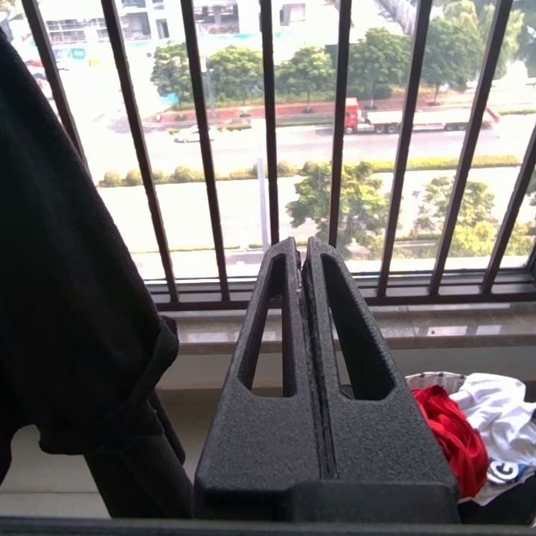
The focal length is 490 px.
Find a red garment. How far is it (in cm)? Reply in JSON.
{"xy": [460, 440], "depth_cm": 78.5}
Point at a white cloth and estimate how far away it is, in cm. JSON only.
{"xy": [490, 397], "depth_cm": 90.9}
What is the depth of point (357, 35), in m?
0.787
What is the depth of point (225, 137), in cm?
92.0
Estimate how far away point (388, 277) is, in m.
1.185
